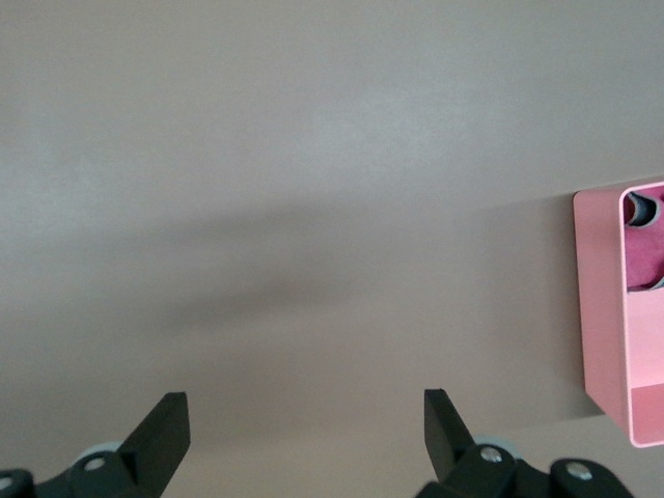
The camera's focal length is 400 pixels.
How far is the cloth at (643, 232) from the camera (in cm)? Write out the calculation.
Real span ≈ 13.6 cm
Opposite edges: (643, 187), (643, 289)
Apparent span = 289 − 187 = 102 px
Distance = focal length × real span / apparent span = 400 × 13.6 / 102 = 53.3 cm
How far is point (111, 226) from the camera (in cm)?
53.0
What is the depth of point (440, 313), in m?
0.555
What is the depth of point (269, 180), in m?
0.521
